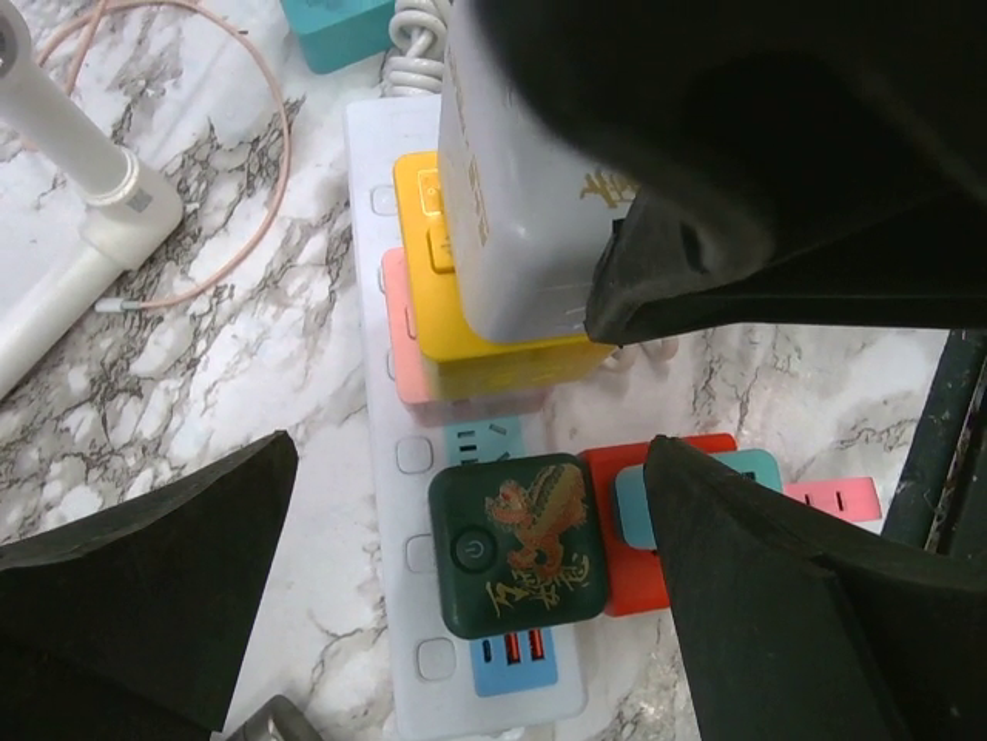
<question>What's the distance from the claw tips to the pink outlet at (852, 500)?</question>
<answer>15.8 centimetres</answer>
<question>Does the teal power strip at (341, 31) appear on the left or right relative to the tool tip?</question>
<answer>Left</answer>
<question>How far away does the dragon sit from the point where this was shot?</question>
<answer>20.4 centimetres</answer>
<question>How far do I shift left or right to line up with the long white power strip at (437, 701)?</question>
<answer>Left by 1.8 centimetres</answer>
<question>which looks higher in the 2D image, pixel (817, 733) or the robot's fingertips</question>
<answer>The robot's fingertips</answer>
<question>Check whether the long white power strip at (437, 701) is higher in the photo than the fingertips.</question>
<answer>No</answer>
